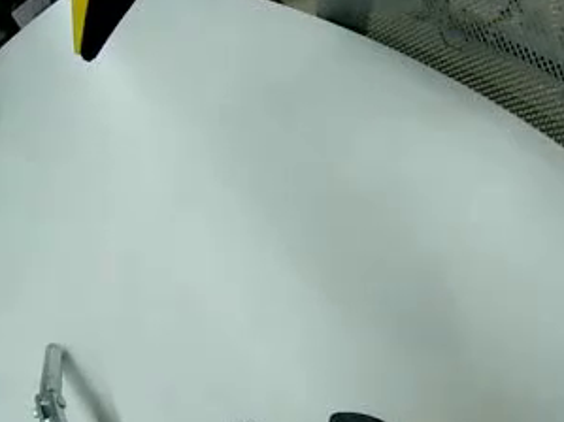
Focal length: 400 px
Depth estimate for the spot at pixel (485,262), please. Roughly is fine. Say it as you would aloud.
fourteen centimetres

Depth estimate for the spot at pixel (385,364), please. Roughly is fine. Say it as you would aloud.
thirteen centimetres

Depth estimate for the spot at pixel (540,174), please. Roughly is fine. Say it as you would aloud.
fifteen centimetres

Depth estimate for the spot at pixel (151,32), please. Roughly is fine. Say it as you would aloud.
forty-three centimetres

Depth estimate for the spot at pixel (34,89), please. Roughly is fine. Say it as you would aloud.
fifty-two centimetres

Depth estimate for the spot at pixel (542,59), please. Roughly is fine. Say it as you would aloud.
eighteen centimetres

